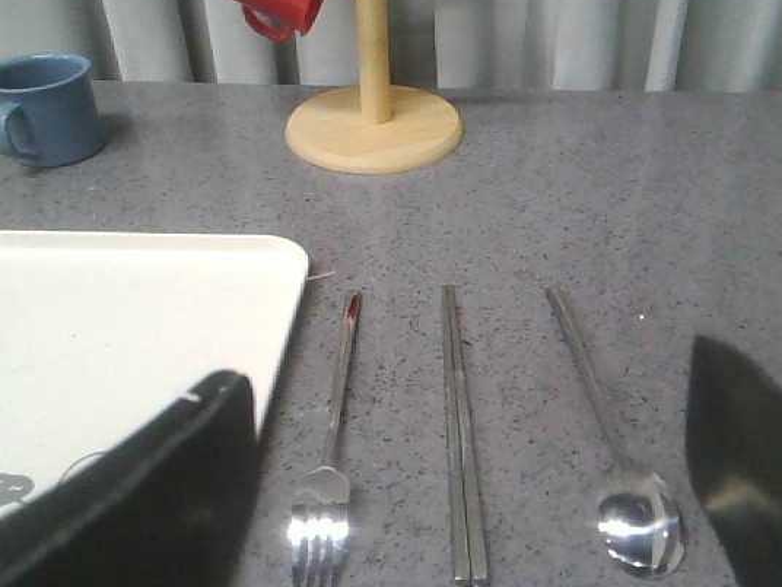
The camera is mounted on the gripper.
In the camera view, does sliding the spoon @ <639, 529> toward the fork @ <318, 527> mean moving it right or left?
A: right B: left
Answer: B
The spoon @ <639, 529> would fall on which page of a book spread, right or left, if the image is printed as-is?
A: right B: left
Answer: A
